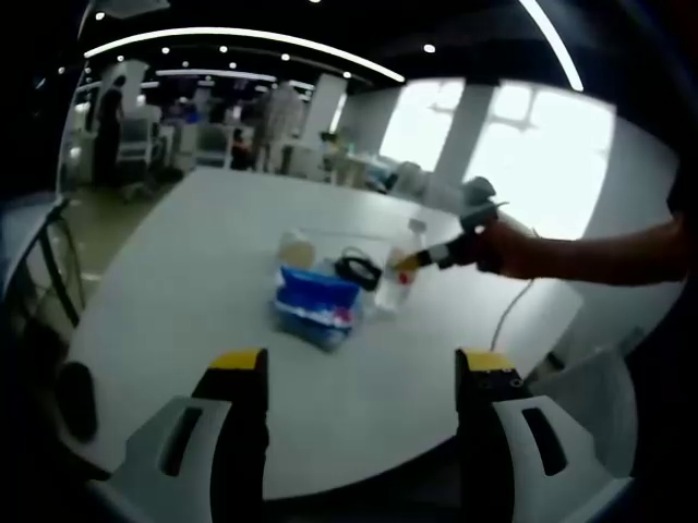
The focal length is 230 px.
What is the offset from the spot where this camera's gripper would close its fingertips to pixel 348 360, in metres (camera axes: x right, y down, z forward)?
(-0.010, 0.094, 0.174)

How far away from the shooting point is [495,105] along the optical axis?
212.9 cm

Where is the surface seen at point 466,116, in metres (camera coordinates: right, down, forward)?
(1.537, -1.974, 2.566)

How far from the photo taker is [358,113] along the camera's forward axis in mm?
5139

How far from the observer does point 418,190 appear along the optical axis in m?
2.564

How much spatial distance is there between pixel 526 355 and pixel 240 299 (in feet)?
1.993

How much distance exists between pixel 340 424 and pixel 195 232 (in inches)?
18.76

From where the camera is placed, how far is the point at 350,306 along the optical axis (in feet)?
1.164

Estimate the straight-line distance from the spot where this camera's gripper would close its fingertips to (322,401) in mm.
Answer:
164

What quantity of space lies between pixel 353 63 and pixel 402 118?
1.944 meters

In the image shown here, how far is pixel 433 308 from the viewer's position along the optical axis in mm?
474

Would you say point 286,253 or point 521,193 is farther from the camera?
point 521,193

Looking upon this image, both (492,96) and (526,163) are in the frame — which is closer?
(526,163)

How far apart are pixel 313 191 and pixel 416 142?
10.926 feet

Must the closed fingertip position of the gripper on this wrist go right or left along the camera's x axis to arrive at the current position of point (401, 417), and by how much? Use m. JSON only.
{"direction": "right", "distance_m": 0.058}

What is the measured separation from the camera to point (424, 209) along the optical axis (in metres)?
1.460

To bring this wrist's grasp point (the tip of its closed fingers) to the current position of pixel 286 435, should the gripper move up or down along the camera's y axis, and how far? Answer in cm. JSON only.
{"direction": "down", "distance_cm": 13.5}

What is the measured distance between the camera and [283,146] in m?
2.512

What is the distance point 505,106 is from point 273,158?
3.008 m

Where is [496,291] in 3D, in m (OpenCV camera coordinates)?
(0.466, 0.118, 0.667)

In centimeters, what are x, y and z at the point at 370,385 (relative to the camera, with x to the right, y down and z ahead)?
(1.7, 16.9, 27.0)

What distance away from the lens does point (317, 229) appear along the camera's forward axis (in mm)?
646

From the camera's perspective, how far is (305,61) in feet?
12.015

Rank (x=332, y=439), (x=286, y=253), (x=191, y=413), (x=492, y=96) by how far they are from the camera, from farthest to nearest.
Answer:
(x=492, y=96) → (x=286, y=253) → (x=332, y=439) → (x=191, y=413)

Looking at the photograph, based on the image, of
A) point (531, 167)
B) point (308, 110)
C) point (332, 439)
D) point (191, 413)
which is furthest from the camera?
point (308, 110)

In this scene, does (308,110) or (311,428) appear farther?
(308,110)

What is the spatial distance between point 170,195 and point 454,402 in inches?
34.62
